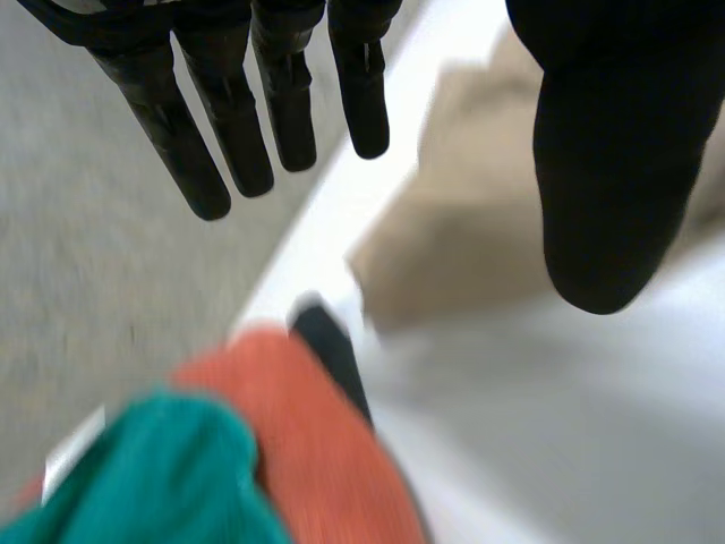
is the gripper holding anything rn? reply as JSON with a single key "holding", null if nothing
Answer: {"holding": null}
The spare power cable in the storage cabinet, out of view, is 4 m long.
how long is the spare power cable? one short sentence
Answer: The spare power cable is 4 m long.
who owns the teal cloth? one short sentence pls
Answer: I can't tell who owns it from the photo.
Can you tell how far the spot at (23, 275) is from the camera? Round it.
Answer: 18in
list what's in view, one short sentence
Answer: Black gripper fingers, a teal cloth, an orange-red cloth, a tan cloth, a dark strip-like item, a white surface and a grey speckled area.
